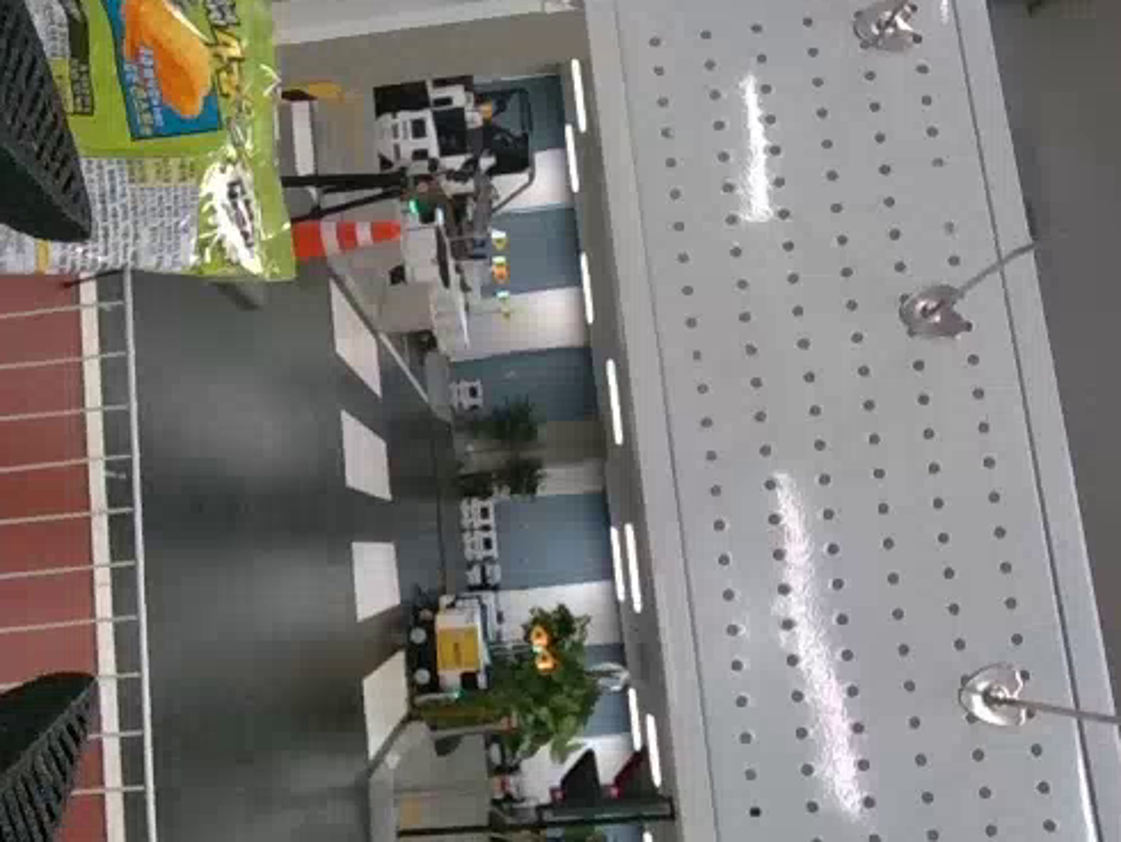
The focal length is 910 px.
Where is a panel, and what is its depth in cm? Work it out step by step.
Location: (847, 596)
Opposite edges: (648, 533), (1069, 458)
Apparent size = √((1069 − 648)² + (533 − 458)²) = 428 px
True size ≈ 19.7 cm
Distance from the camera = focal length × true size ÷ apparent size = 910 × 19.7 ÷ 428 = 41.9 cm
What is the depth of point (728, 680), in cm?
41.0
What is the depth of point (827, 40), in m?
0.440
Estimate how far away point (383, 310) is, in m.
6.529
